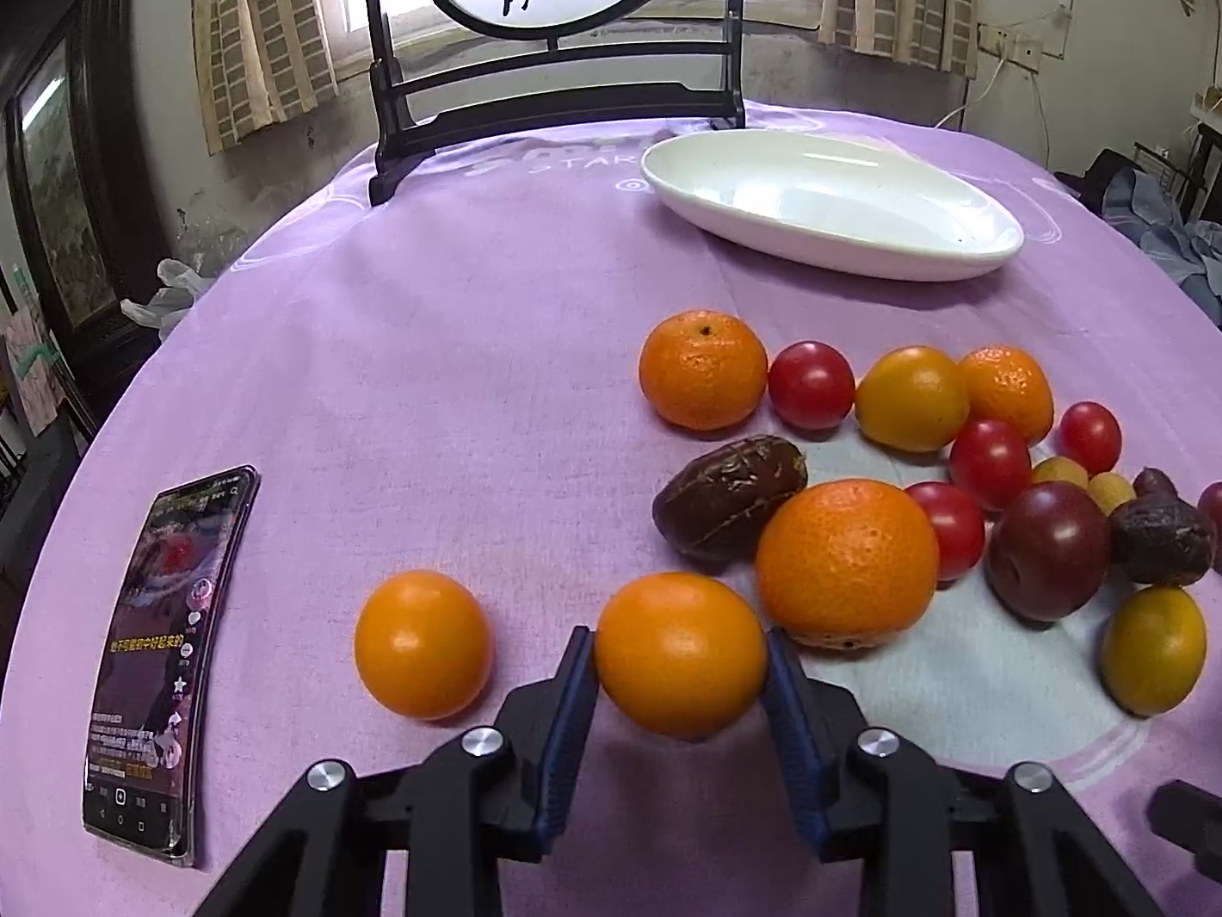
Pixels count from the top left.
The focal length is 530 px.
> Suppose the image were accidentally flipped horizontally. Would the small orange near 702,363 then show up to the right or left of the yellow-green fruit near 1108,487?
right
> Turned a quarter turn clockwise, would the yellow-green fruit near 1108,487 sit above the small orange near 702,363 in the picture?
no
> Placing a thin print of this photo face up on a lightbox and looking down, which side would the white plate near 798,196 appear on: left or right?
right
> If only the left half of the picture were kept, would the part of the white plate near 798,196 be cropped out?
yes
